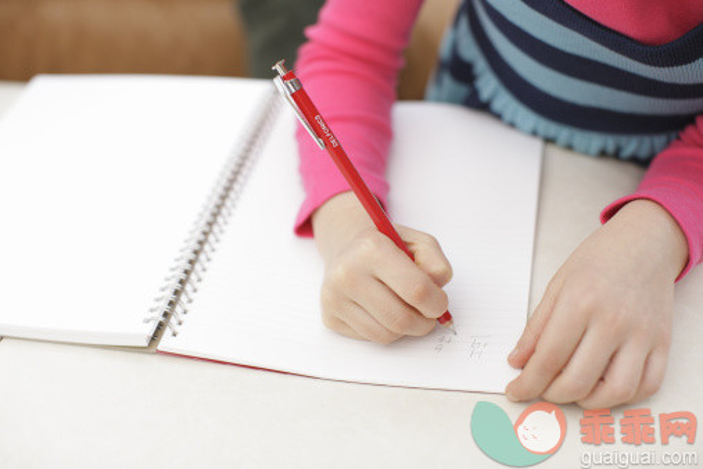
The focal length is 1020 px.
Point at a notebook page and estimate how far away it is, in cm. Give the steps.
Pixel: (429, 197)
Edge pixels: (160, 347), (534, 203)
Size in pixels = sqrt((534 - 160)^2 + (347 - 203)^2) = 401 px
True size ≈ 18.0 cm
Depth = focal length * true size / size in pixels = 1020 * 18.0 / 401 = 45.8 cm
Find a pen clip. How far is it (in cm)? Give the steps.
Pixel: (296, 107)
Edge pixels: (278, 77), (322, 149)
Size in pixels = sqrt((322 - 278)^2 + (149 - 77)^2) = 84 px
True size ≈ 3.3 cm
Depth = focal length * true size / size in pixels = 1020 * 3.3 / 84 = 40.1 cm
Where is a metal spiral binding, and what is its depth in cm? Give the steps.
Pixel: (208, 226)
Edge pixels: (155, 337), (272, 90)
Size in pixels = sqrt((272 - 155)^2 + (337 - 90)^2) = 273 px
True size ≈ 12.7 cm
Depth = focal length * true size / size in pixels = 1020 * 12.7 / 273 = 47.5 cm
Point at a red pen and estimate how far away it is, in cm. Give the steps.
Pixel: (339, 157)
Edge pixels: (275, 65), (455, 332)
Size in pixels = sqrt((455 - 275)^2 + (332 - 65)^2) = 322 px
True size ≈ 12.9 cm
Depth = focal length * true size / size in pixels = 1020 * 12.9 / 322 = 40.9 cm
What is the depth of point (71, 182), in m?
0.510
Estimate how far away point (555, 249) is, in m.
0.460
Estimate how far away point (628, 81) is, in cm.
47.8
